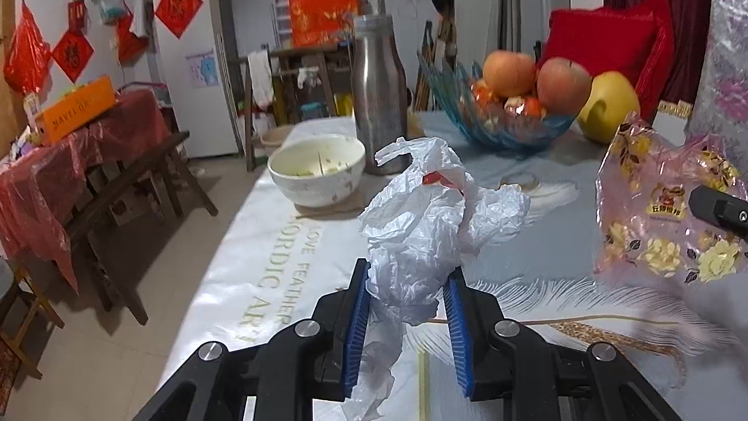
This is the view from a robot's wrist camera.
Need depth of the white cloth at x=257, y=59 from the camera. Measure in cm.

166.6 cm

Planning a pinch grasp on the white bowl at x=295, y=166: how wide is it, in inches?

3.9 in

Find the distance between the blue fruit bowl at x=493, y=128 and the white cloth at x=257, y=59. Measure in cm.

172.8 cm

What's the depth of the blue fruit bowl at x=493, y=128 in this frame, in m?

0.440 m

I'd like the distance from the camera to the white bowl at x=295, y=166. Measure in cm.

38.8 cm

